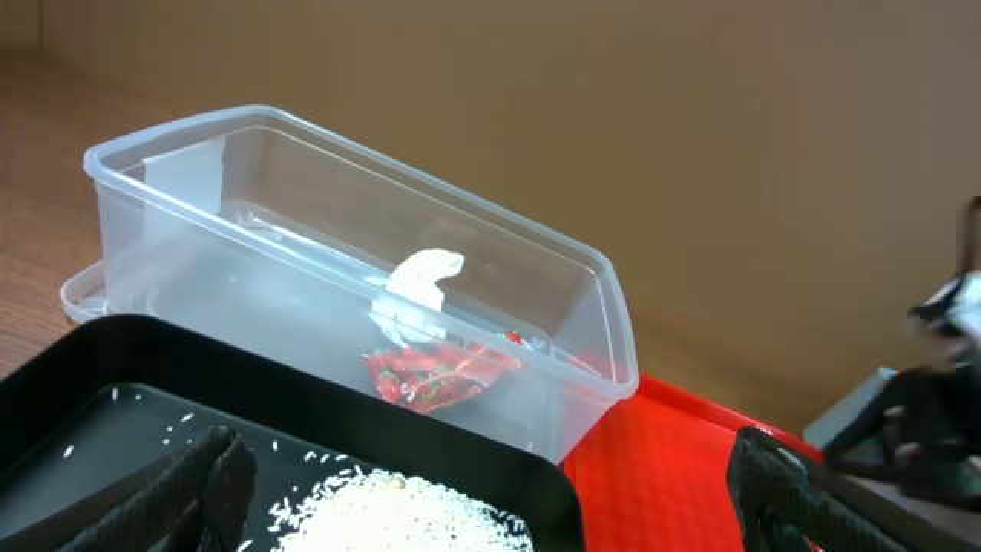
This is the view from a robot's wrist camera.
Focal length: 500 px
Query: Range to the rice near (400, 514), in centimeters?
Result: 26.4 cm.
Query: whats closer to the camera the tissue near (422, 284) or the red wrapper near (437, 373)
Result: The red wrapper.
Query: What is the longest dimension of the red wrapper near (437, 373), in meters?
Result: 0.083 m.
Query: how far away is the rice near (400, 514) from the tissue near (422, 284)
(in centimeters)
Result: 16.5 cm.
